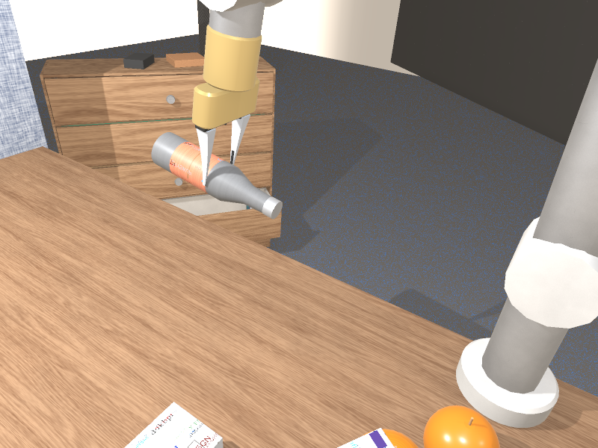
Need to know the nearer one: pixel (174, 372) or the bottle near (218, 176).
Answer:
pixel (174, 372)
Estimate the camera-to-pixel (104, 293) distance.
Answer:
around 67.2 centimeters
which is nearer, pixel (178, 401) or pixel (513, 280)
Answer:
pixel (513, 280)
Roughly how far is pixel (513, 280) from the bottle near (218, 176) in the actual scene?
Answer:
around 42.8 centimeters
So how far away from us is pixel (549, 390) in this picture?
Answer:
around 52.8 centimeters
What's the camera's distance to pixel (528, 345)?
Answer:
around 48.4 centimeters
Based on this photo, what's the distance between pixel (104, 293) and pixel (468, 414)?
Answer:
around 52.6 centimeters
